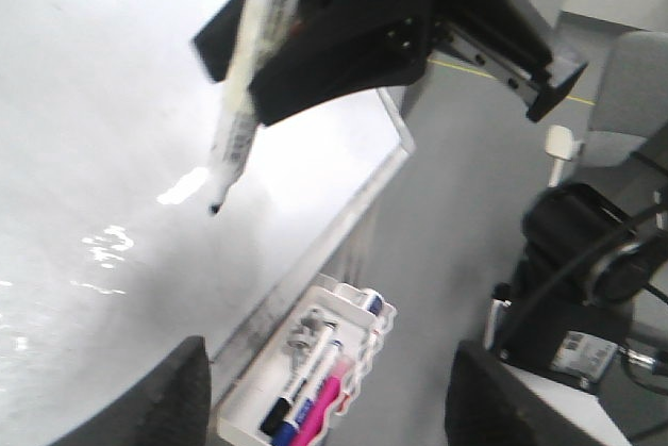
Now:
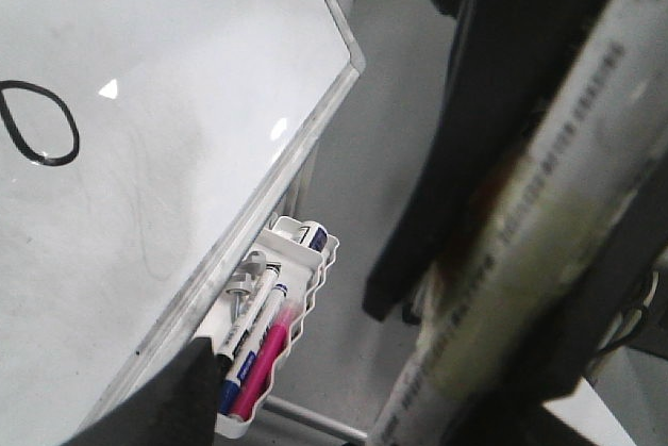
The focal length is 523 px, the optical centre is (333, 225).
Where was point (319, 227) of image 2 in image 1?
[376, 295]
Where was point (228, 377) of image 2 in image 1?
[286, 419]
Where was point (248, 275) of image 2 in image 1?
[307, 328]
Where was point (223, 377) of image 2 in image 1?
[281, 418]
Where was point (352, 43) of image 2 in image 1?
[403, 128]
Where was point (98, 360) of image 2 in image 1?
hidden
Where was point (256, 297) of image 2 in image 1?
[314, 350]
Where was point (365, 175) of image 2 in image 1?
[431, 258]
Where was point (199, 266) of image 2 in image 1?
[262, 300]
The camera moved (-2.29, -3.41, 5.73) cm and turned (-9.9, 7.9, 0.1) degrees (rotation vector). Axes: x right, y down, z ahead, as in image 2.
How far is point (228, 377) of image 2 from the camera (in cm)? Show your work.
Match in image 1: (286, 419)
Lens distortion: small
Corrected for the turn = (286, 419) rotated by (9.9, -7.9, -0.1) degrees = (216, 324)
Shift in y = 324 - 377 = -53 px
Pixels from centre = 324 - 225 = 99 px
Depth = (focal length · move down - pixels from centre · move ahead) / shift = (523 · (-3.41) - 99 · 5.73) / (-53) = (-1783.43 - 567.27) / (-53) = -2350.7 / (-53) = 44.4 cm
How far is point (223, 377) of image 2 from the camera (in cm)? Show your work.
Match in image 1: (281, 418)
Lens distortion: small
Corrected for the turn = (281, 418) rotated by (9.9, -7.9, -0.1) degrees = (211, 324)
Shift in y = 324 - 377 = -53 px
Pixels from centre = 324 - 225 = 99 px
Depth = (focal length · move down - pixels from centre · move ahead) / shift = (523 · (-3.41) - 99 · 5.73) / (-53) = (-1783.43 - 567.27) / (-53) = -2350.7 / (-53) = 44.4 cm
